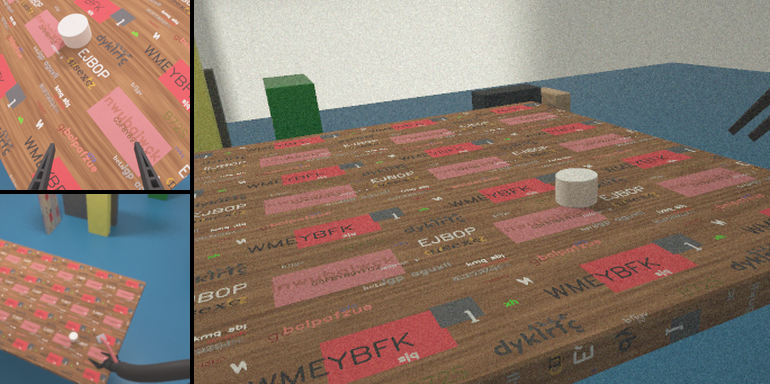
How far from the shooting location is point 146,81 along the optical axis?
202 millimetres

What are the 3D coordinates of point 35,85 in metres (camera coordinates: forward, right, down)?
(0.227, -0.079, -0.013)

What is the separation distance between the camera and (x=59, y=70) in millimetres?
228

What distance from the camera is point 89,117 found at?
0.200 m

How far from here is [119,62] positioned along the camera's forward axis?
0.711 ft

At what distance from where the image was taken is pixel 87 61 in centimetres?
22.5

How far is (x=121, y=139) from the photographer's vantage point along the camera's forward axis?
18.6cm

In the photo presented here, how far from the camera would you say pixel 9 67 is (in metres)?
0.246

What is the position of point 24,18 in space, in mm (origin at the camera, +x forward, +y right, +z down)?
(278, -126, -135)

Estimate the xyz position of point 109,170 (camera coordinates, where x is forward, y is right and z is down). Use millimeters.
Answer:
(177, 15, 80)

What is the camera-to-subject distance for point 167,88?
195 mm

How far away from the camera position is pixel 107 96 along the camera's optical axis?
20.5 cm
